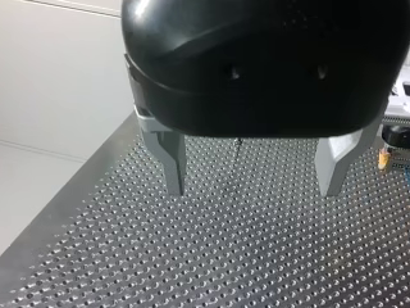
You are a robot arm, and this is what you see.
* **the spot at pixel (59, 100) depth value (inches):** 68
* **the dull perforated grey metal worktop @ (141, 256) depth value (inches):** 22
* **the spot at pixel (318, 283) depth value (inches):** 21
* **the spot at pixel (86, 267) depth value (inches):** 21
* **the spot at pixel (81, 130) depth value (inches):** 70
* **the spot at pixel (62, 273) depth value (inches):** 21
